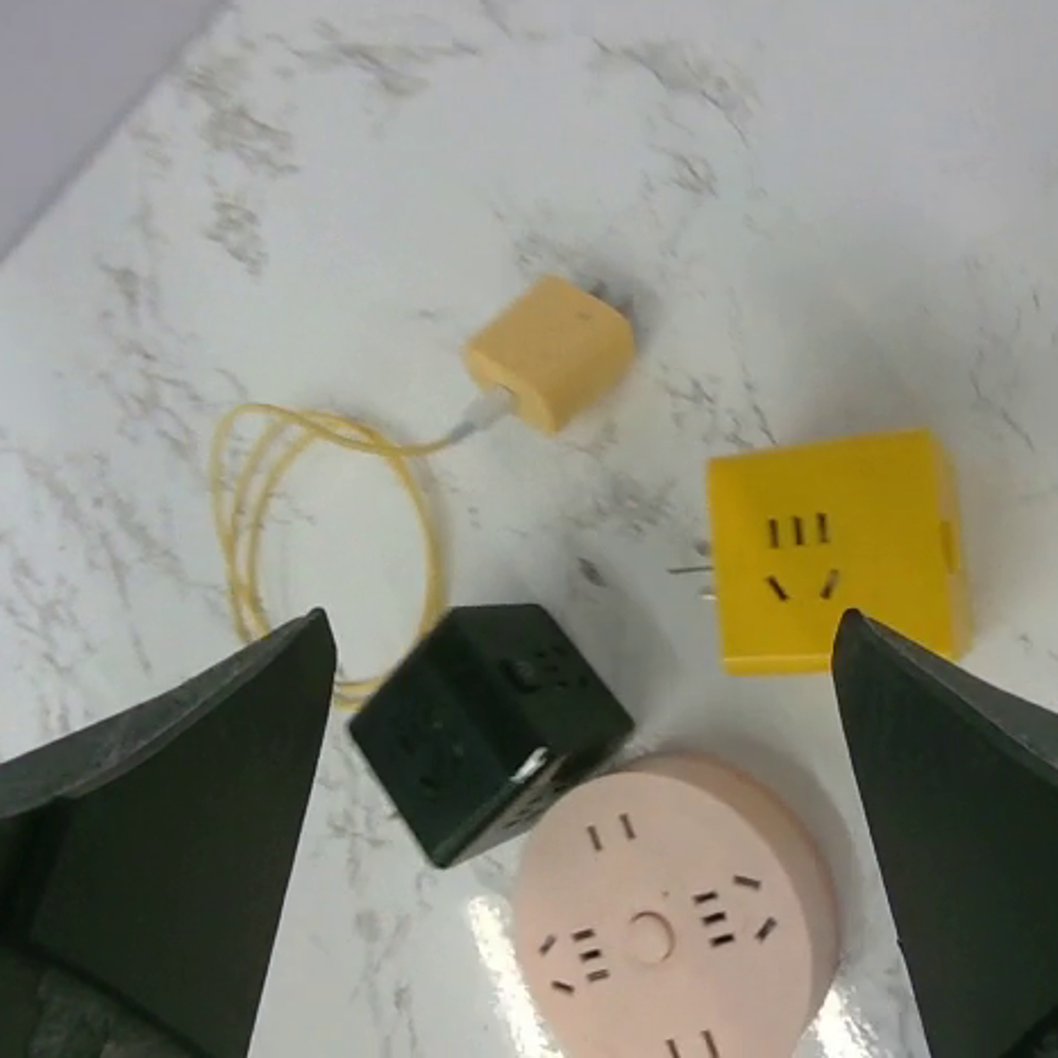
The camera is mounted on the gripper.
What is the depth value of the black cube plug?
About 26.4 centimeters.

What is the depth value of the yellow charger?
About 29.1 centimeters.

What is the depth value of the round pink socket?
About 26.8 centimeters.

What is the depth value of the yellow cube adapter?
About 22.1 centimeters.

